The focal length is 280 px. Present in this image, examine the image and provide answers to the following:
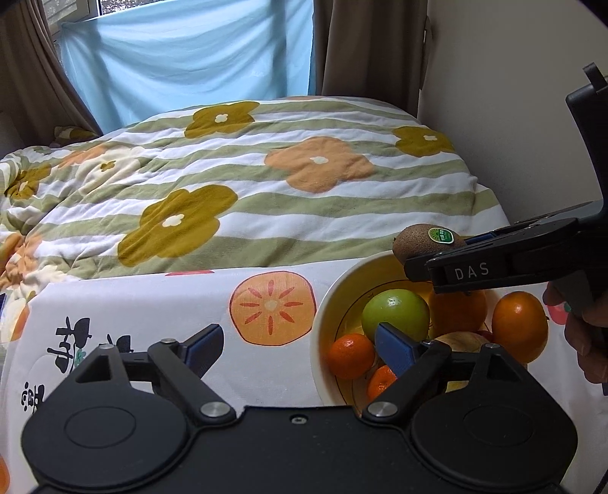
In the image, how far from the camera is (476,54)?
664mm

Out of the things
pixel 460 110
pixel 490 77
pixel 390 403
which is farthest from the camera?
pixel 460 110

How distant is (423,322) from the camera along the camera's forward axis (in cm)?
20.4

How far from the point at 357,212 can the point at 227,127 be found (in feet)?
1.941

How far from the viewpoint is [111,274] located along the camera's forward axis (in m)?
0.533

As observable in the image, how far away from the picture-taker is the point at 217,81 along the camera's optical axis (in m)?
1.163

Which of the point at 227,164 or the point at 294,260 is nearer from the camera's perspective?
the point at 294,260

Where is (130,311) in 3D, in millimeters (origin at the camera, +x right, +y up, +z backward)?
(-180, -50, -261)

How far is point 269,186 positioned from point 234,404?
1.803ft

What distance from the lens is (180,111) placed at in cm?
99.4

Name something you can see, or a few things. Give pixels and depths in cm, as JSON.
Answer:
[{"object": "cloth", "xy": [152, 304], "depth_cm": 26.7}, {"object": "wall", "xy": [513, 114], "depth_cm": 62.2}, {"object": "cream bowl", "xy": [323, 304], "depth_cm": 22.6}, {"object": "green apple", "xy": [395, 314], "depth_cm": 20.3}, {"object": "striped floral quilt", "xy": [266, 182], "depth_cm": 68.0}]

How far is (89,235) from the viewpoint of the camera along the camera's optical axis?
604 millimetres

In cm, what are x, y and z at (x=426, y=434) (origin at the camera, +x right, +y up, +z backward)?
(2.8, -3.8, -4.9)

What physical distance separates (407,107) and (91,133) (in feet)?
5.458

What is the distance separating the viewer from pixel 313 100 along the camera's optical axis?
3.239ft

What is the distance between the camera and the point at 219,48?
103.9 cm

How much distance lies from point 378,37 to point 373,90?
286mm

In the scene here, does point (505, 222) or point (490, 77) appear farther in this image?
point (490, 77)
